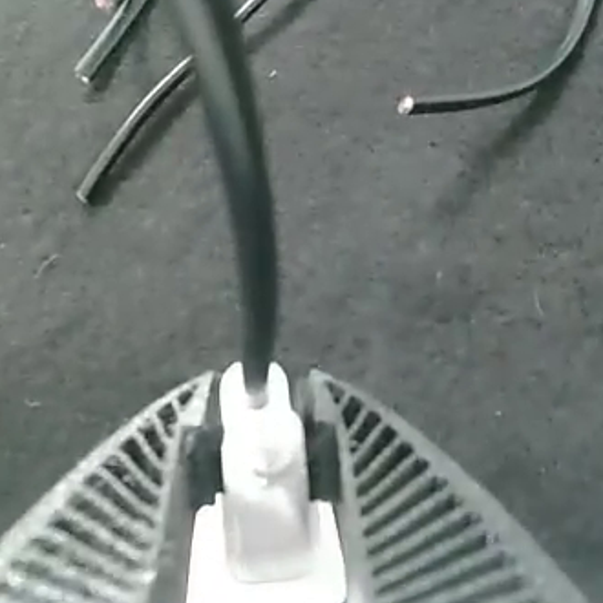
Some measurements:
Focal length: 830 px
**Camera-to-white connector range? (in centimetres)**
12

